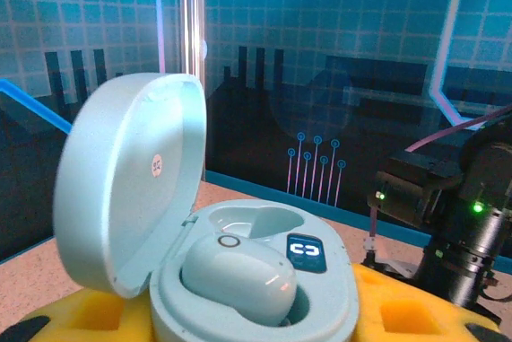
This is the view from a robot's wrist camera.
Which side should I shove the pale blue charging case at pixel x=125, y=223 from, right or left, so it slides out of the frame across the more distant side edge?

Left.

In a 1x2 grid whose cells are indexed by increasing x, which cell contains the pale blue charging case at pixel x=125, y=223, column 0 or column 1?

Column 0.

